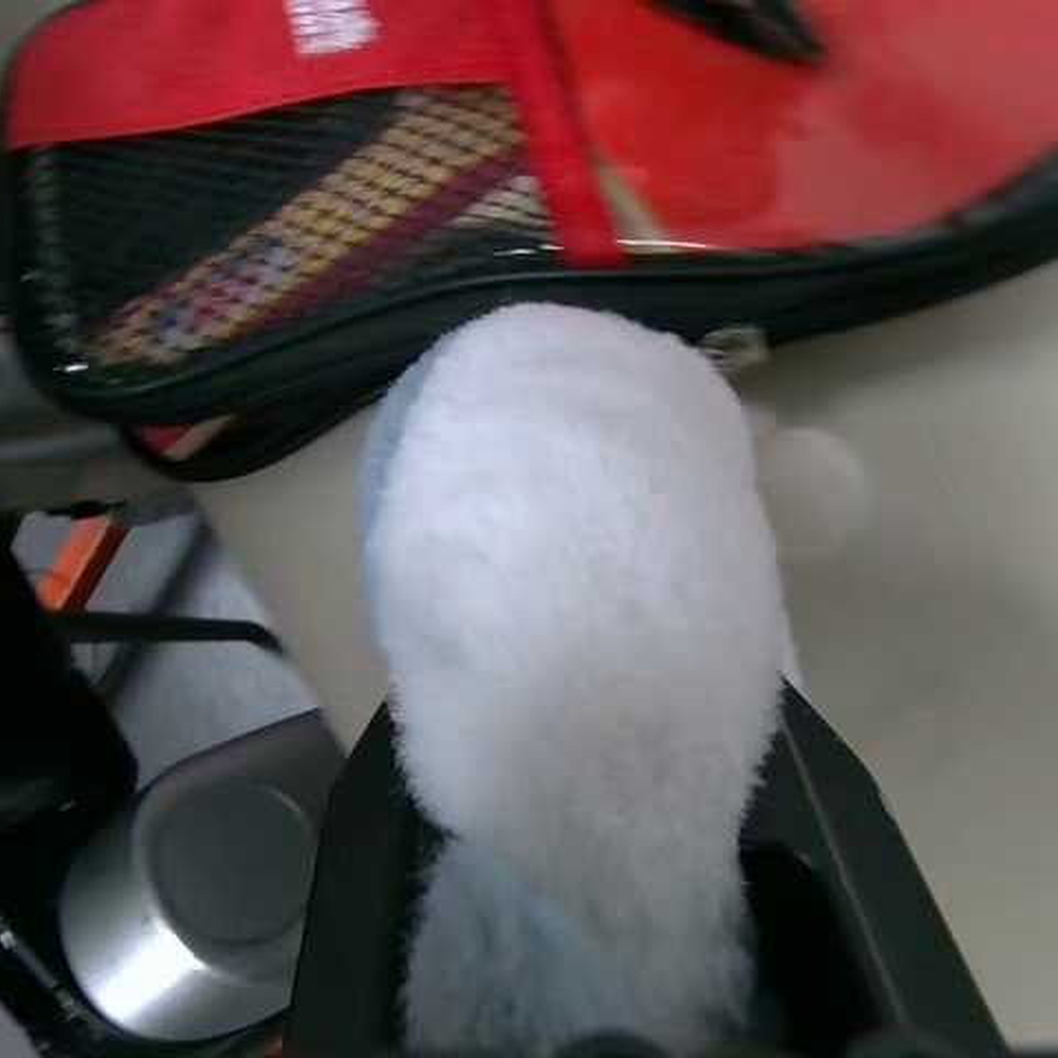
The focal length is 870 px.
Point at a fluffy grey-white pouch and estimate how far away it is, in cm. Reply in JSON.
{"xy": [571, 620], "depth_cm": 5.9}
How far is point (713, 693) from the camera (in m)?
0.06
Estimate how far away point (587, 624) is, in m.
0.06
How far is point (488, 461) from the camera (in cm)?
6.2
